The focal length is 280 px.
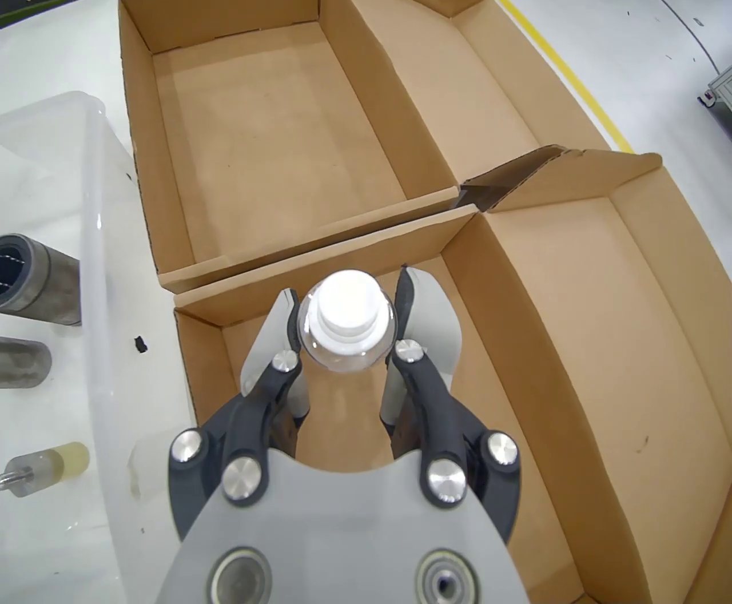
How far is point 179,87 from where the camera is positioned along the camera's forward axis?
0.275 m

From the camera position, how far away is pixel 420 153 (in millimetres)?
222

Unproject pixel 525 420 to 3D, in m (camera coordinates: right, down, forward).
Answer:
(0.134, 0.105, 0.209)

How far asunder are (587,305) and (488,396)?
0.104 metres

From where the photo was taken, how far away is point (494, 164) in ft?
0.750

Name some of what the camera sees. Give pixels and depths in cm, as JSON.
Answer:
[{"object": "white stepped core", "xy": [348, 321], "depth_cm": 9.7}]

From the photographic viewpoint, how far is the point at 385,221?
0.184 metres

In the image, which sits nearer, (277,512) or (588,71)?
(277,512)

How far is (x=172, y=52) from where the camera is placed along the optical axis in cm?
28.8

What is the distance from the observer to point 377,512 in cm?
5.2

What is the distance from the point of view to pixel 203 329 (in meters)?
0.188

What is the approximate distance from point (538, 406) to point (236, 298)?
229mm

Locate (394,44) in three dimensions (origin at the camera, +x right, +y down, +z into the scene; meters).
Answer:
(0.033, -0.220, 0.237)

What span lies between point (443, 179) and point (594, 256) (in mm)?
150

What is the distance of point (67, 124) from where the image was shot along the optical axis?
0.553 ft

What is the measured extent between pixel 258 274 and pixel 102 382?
0.296 feet

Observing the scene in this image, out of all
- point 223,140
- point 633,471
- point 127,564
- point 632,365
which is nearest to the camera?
point 127,564

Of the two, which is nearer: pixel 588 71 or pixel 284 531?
pixel 284 531
